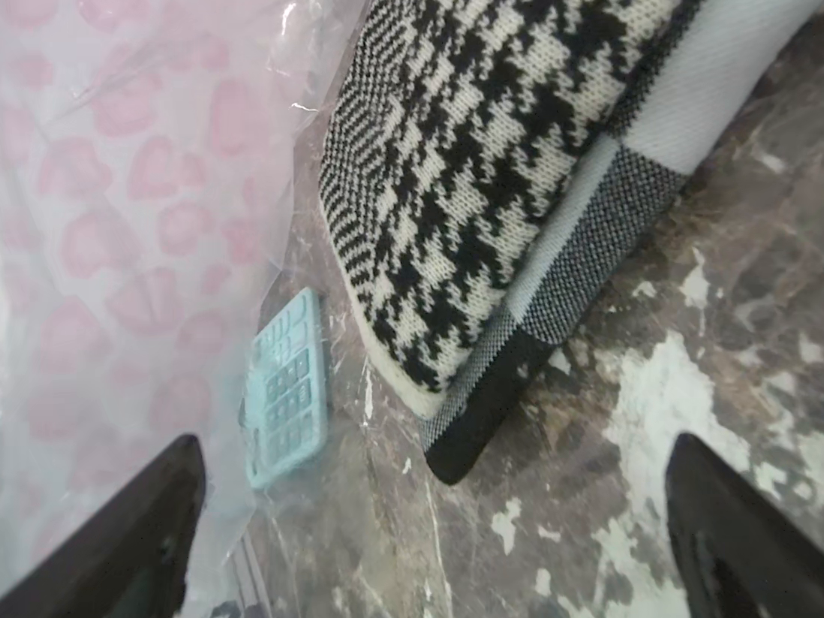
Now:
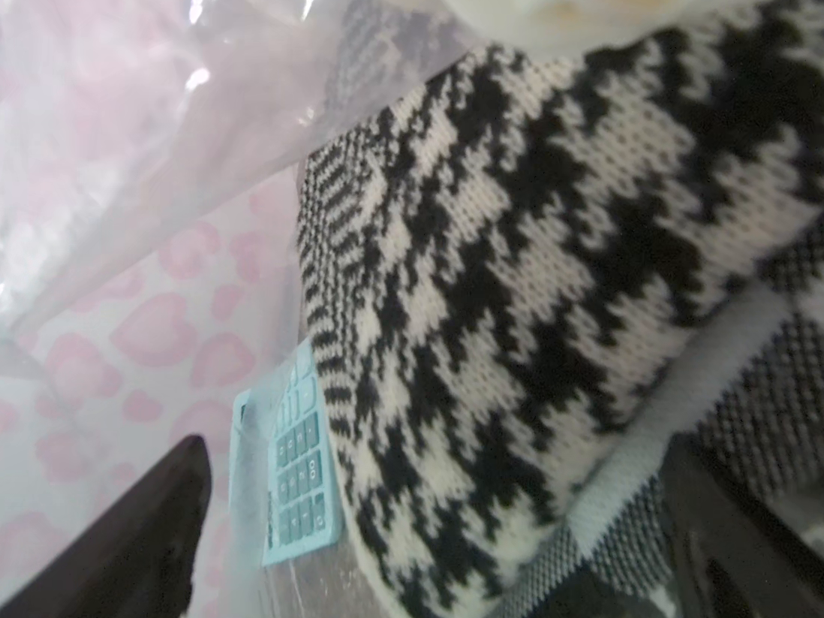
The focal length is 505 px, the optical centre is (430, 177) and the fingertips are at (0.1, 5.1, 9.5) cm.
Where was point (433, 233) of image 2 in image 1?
[437, 125]
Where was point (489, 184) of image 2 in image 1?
[472, 89]
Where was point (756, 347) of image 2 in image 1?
[605, 169]
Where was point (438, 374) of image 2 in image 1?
[438, 203]
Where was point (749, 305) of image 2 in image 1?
[602, 148]
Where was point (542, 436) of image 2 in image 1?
[496, 226]
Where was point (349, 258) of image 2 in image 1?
[372, 166]
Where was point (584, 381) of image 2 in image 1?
[519, 189]
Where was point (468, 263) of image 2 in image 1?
[458, 135]
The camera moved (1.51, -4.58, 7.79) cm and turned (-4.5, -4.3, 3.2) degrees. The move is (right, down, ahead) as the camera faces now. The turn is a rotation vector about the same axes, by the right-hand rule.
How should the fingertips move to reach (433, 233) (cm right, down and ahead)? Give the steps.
Same point in image 1: (437, 125)
Lens distortion: small
Corrected for the turn = (437, 125) rotated by (4.5, 4.3, -3.2) degrees = (471, 83)
Disparity in y = 83 - 233 = -150 px
Pixels from centre = 83 - 177 = -94 px
Depth = (focal length * move down - pixels from centre * move ahead) / disparity = (505 * (-4.58) - (-94) * 7.79) / (-150) = (-2312.9 - (-732.26)) / (-150) = -1580.64 / (-150) = 10.5 cm
Right of the camera = (x - centre x) * depth / focal length = (433 - 430) * 10.5 / 505 = 0.1 cm
Down from the camera = (y - centre y) * depth / focal length = (233 - 177) * 10.5 / 505 = 1.2 cm
From the fingertips = (right, down, depth) - fingertips = (0.1, 1.2, 10.5) - (0.1, 5.1, 9.5) = (0.0, -3.9, 1.0) cm
Would the fingertips close on that exact spot? no
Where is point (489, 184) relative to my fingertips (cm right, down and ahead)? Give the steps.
Same point in image 1: (472, 89)
Lens distortion: small, but non-square pixels can throw off triangulation
Estimated depth: about 10.0 cm
Right of the camera = (x - centre x) * depth / focal length = (489 - 430) * 10.0 / 505 = 1.2 cm
Down from the camera = (y - centre y) * depth / focal length = (184 - 177) * 10.0 / 505 = 0.1 cm
From the fingertips = (right, down, depth) - fingertips = (1.2, 0.1, 10.0) - (0.1, 5.1, 9.5) = (1.1, -5.0, 0.5) cm
Would the fingertips close on that exact spot? no
